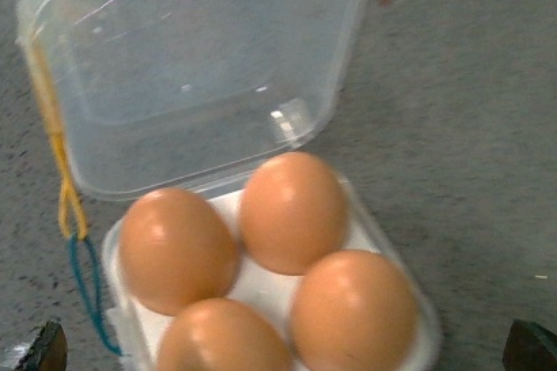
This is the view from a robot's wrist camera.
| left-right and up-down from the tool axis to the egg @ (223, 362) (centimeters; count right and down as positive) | -1.0, 4.3 |
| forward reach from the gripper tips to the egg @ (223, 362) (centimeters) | 3.7 |
